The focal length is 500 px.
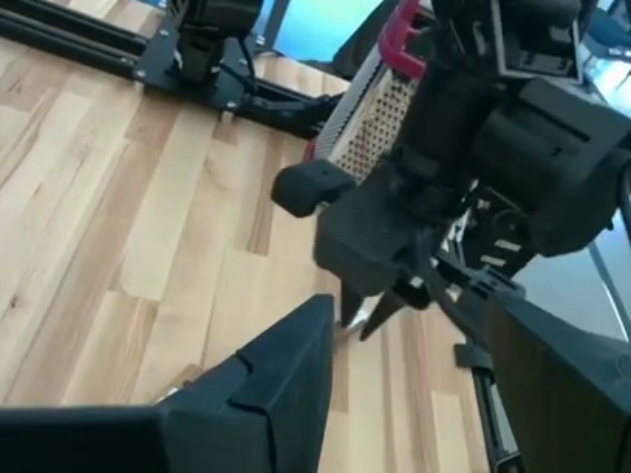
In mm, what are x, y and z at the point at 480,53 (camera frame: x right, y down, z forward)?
(81, -91, 238)

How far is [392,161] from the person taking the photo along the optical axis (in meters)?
0.297

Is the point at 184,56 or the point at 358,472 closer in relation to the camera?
the point at 358,472

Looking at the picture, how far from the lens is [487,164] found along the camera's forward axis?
251 millimetres

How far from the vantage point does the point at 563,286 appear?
2086 mm

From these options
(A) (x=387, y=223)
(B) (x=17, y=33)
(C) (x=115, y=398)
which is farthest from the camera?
(B) (x=17, y=33)

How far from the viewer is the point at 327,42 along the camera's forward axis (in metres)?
2.492

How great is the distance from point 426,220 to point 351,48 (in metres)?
2.013

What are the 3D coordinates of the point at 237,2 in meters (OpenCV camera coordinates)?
(-0.082, -0.250, 0.541)

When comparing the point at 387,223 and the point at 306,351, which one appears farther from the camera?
the point at 387,223

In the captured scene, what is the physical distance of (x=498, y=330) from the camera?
9.4 cm

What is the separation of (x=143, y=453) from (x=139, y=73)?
2.097 ft

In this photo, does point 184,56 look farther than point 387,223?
Yes

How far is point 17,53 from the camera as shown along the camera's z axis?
58.8cm

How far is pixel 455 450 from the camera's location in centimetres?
45.3

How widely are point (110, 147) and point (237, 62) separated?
0.228m

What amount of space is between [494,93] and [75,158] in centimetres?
42.5

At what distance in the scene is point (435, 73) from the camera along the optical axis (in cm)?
27.2

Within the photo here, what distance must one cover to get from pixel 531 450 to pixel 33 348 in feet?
1.307

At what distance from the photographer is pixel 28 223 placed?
459 millimetres

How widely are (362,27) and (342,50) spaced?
152mm

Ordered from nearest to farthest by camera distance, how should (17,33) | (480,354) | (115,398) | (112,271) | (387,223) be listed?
(387,223), (115,398), (112,271), (480,354), (17,33)

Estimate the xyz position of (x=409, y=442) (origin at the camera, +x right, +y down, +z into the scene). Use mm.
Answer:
(84, 184, 442)
